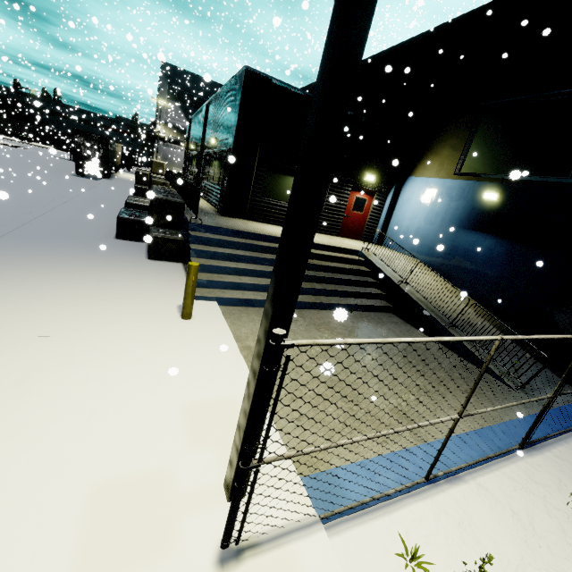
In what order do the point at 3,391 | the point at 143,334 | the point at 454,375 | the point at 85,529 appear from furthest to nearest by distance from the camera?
the point at 454,375 → the point at 143,334 → the point at 3,391 → the point at 85,529

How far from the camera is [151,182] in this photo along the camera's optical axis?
16.1 meters

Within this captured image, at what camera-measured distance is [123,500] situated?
251cm

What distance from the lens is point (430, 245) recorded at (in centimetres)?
1252

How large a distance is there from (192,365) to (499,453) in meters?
4.85

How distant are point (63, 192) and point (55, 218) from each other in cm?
879

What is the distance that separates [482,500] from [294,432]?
96.2 inches

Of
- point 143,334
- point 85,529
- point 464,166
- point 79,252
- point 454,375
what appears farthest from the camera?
point 464,166

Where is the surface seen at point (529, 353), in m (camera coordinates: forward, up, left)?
(8.35, -1.97, -7.11)

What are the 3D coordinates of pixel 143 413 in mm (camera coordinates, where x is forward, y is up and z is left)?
(3410, -1519, 1700)

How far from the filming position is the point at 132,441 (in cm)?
305

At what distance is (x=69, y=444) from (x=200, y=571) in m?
1.76

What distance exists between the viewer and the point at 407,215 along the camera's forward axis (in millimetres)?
13688

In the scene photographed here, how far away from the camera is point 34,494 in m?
2.40

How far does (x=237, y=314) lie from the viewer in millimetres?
6828

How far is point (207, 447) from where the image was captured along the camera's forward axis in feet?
10.5

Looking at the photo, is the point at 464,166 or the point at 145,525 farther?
the point at 464,166

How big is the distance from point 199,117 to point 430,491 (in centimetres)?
2257

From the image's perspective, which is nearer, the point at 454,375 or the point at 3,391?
the point at 3,391

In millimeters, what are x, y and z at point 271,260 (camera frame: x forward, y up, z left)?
(8812, 785, 454)

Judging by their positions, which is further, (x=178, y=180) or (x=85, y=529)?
(x=178, y=180)

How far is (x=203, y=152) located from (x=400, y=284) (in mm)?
14086

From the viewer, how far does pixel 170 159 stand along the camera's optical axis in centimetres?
4206
